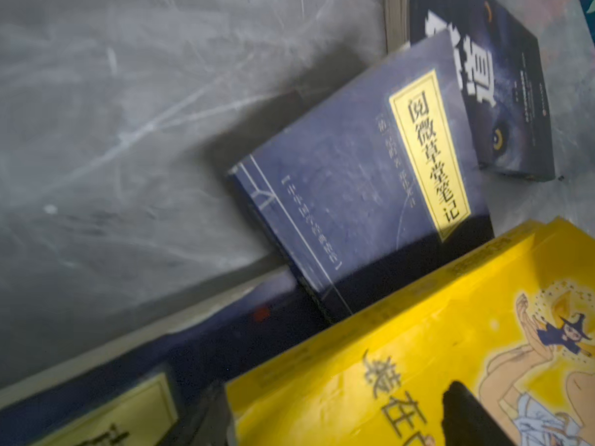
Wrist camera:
Input: Pushing the book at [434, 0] rightward: does that bring it nearer the image centre?
Output: no
Input: To approach the book from its side facing toward the gripper, should you come in from the right or left, in the camera's view?
Output: left
